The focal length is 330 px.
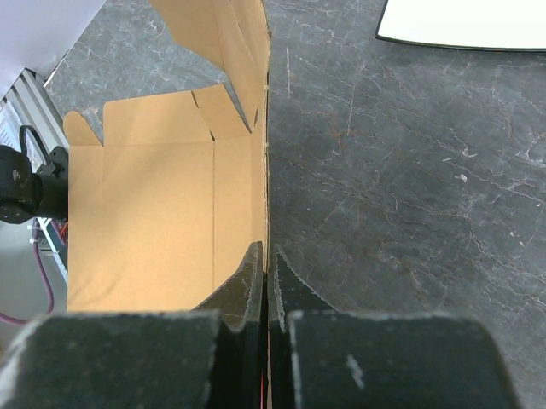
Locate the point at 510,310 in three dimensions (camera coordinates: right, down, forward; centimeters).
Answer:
(20.8, 9.2, 28.7)

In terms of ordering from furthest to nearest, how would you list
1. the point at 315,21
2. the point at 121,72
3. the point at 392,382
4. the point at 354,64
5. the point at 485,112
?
the point at 121,72 > the point at 315,21 > the point at 354,64 > the point at 485,112 > the point at 392,382

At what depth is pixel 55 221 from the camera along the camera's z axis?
0.54 m

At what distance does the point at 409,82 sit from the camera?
13.65 inches

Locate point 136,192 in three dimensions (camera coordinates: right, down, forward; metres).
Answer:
(-0.159, -0.015, 0.391)

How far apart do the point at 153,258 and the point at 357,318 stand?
1.218ft

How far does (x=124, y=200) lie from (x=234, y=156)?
148mm

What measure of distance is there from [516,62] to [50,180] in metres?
0.58

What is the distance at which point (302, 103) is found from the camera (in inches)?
15.44

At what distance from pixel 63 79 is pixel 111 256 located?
0.39 meters

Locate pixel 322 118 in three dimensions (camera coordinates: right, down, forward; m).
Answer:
(0.058, -0.100, 0.380)

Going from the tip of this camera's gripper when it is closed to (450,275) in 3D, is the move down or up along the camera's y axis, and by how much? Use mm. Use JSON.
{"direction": "down", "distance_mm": 45}

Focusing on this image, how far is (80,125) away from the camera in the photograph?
41.2cm

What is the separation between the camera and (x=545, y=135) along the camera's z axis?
11.58 inches

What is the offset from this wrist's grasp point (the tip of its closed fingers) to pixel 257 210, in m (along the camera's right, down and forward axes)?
(-0.013, -0.015, 0.197)

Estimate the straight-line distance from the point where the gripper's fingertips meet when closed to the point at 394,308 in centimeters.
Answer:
22.7

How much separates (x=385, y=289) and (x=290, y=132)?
0.662 ft

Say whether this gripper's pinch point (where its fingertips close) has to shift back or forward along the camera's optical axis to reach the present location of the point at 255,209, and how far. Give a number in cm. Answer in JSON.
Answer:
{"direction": "forward", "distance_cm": 19.8}

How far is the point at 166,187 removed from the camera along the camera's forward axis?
14.94 inches

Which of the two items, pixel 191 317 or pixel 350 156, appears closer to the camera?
pixel 191 317

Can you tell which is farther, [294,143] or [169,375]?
[294,143]

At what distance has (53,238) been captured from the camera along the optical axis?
533 millimetres

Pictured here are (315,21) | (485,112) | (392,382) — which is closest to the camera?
(392,382)

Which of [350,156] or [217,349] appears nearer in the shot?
[217,349]

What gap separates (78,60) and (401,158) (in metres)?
0.56

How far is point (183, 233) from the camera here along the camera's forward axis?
0.37 meters

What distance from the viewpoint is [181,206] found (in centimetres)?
37.2
